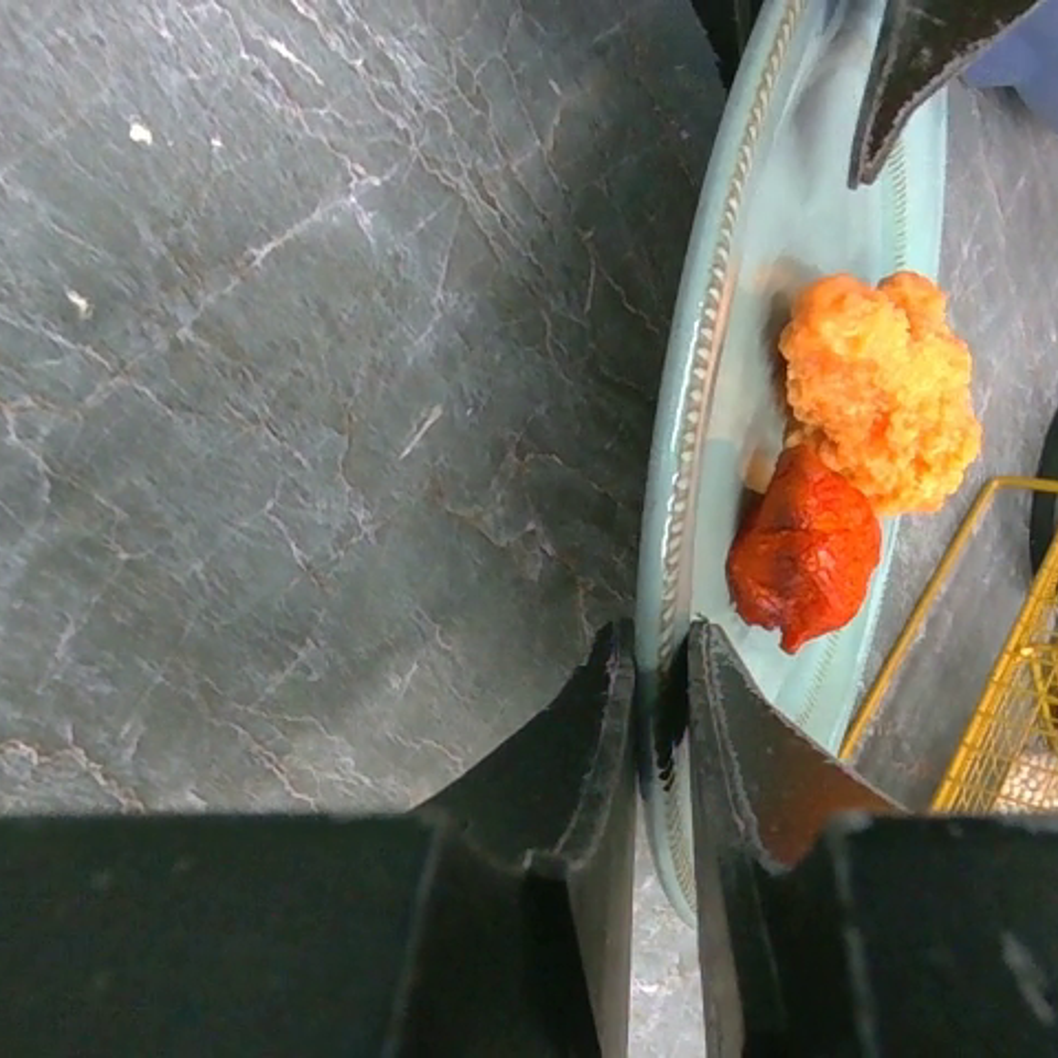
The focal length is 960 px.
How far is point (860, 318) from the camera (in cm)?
19.1
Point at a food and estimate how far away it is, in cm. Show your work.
Location: (810, 545)
Edge pixels: (769, 627), (847, 481)
Size in pixels = √((847 − 769)² + (627 − 481)²) = 166 px
Actual size ≈ 3.4 cm
Distance from the camera = focal length × actual size / size in pixels = 960 × 3.4 / 166 = 19.7 cm
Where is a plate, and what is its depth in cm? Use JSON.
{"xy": [790, 230], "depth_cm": 20.2}
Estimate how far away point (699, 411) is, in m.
0.122
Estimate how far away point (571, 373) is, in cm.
20.8
